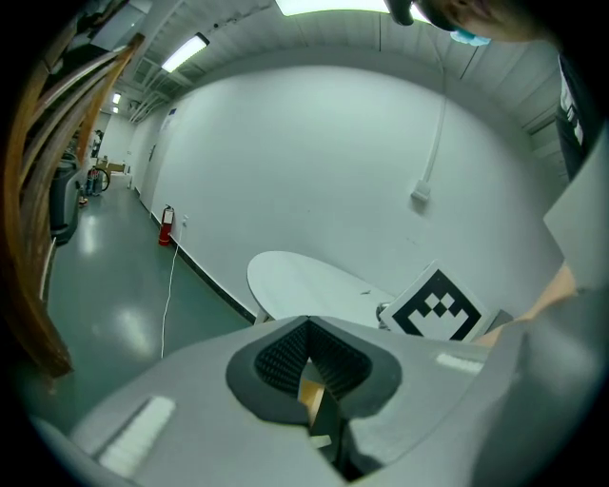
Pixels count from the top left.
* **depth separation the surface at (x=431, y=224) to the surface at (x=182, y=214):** 61cm
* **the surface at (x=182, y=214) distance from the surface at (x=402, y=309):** 183cm
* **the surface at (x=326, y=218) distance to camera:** 79cm
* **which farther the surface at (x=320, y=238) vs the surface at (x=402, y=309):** the surface at (x=320, y=238)
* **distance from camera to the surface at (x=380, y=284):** 73cm
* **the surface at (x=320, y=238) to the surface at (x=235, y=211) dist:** 66cm
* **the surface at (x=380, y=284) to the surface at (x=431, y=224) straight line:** 43cm
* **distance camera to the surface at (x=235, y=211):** 99cm
